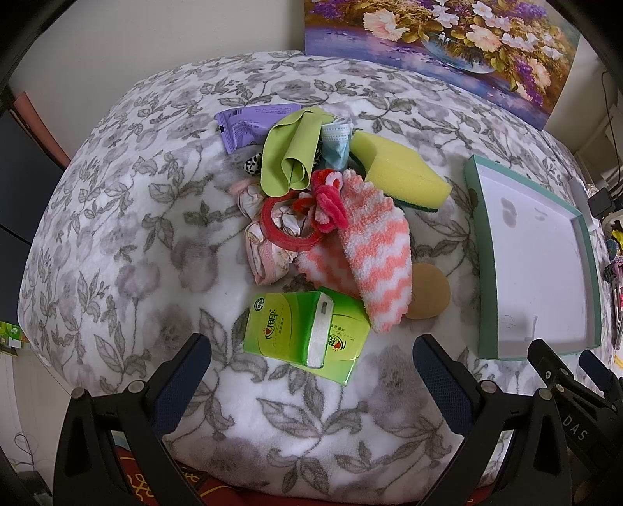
I'd like to know which is nearer the camera: the point at [387, 261] or the point at [198, 259].
Answer:
The point at [387, 261].
For this image, determine the depth of the point at [127, 155].
Answer:
27.4cm.
Depth to the point at [269, 414], please.
Answer:
17.0cm.
